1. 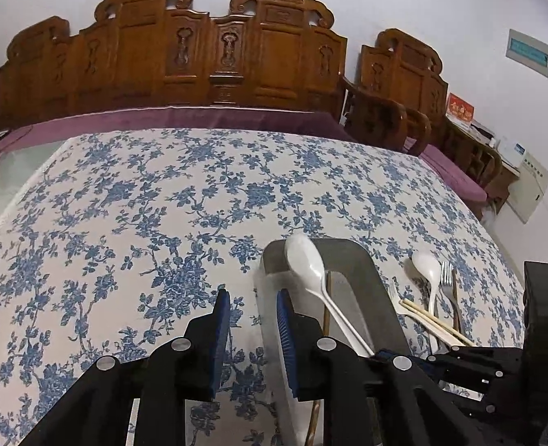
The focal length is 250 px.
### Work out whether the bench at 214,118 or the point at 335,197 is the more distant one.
the bench at 214,118

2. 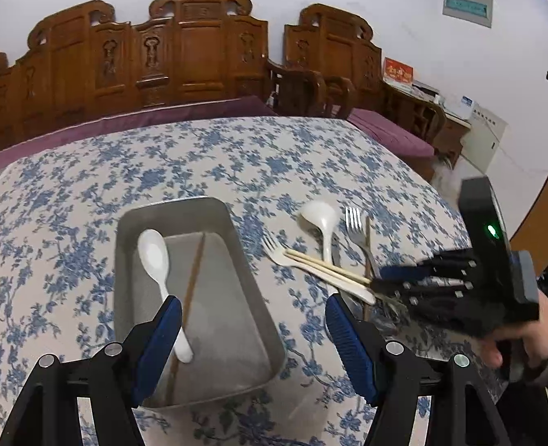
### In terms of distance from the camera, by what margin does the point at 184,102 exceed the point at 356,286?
82.6 centimetres

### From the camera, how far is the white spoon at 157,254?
25.1 centimetres

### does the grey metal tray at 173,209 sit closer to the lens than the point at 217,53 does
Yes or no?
yes

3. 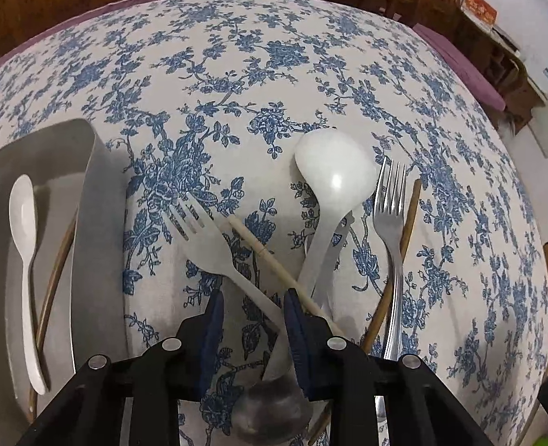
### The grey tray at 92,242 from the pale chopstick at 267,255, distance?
9.5 centimetres

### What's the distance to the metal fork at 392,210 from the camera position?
17.2 centimetres

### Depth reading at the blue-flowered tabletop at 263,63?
22.1 centimetres

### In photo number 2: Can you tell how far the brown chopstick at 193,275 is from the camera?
25.8 centimetres

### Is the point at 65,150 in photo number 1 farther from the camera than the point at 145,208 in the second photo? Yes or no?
yes

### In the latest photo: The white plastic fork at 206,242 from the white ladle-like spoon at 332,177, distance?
8.3 centimetres

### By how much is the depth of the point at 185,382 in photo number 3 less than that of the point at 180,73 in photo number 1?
92.6 centimetres

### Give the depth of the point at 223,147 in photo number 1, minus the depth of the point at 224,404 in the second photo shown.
34.0 centimetres

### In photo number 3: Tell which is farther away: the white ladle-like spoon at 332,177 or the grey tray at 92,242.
the white ladle-like spoon

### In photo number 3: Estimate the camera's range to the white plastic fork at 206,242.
14.2 centimetres

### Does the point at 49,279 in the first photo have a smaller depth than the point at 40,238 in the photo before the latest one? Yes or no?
yes

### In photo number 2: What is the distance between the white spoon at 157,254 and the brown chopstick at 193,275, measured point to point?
4.7 centimetres

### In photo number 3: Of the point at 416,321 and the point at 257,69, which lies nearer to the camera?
the point at 416,321

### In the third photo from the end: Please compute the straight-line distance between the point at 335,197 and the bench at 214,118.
71.2 centimetres

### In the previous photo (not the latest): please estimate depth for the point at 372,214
39.3 centimetres

